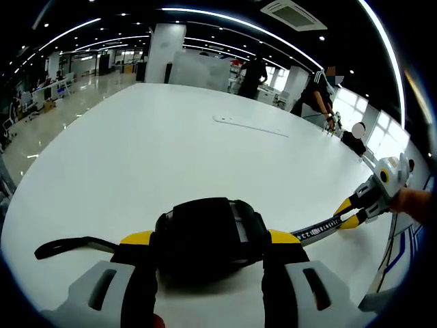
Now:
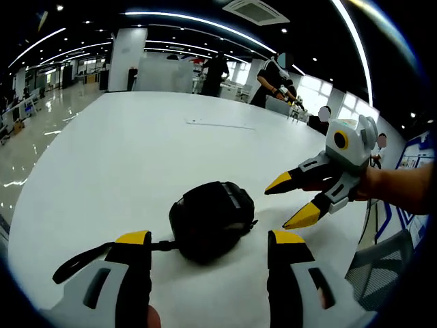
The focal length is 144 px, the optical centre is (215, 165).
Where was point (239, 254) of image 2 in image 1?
[239, 281]
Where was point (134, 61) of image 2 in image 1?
[172, 56]
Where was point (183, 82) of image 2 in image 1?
[219, 81]
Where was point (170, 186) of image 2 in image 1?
[180, 188]
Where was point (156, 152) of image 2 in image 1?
[175, 147]
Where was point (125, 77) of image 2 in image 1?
[163, 71]
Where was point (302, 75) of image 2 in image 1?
[339, 88]
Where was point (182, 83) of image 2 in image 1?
[218, 81]
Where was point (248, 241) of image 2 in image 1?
[255, 268]
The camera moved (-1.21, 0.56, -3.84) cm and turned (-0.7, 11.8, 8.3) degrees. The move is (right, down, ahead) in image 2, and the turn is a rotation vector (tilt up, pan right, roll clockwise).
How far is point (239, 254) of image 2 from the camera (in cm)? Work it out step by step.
In image 1: (239, 281)
Lens distortion: too large to triangulate
Depth ≈ 16.7 cm
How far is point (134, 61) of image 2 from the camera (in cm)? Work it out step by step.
In image 1: (172, 56)
Lens distortion: too large to triangulate
Depth ≈ 313.1 cm
